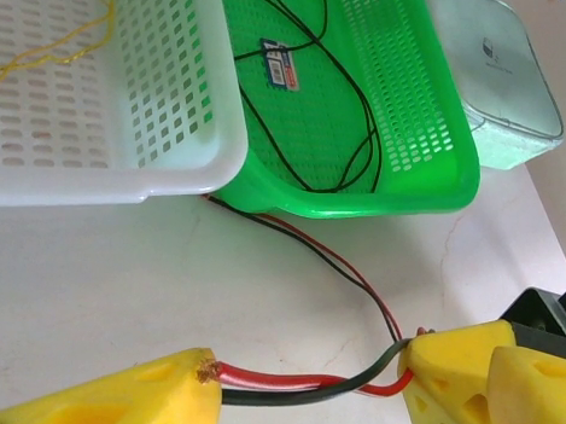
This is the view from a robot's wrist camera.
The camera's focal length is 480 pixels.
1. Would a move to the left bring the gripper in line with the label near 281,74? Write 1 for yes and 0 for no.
1
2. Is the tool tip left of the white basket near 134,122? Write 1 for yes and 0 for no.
0
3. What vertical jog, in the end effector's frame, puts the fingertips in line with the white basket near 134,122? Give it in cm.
Down by 2.4 centimeters.
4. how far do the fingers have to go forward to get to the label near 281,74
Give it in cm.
Approximately 39.3 centimeters.
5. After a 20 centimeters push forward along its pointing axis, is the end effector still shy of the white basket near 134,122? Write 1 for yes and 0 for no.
1
